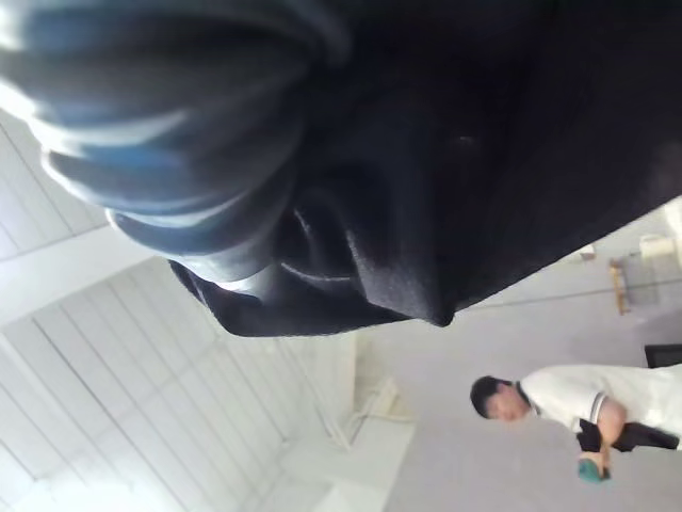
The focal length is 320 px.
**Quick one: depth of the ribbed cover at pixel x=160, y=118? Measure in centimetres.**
The depth is 6.2 cm.

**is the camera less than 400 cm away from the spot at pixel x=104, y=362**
yes

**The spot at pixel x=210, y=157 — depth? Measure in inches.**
Close to 2.8 in.

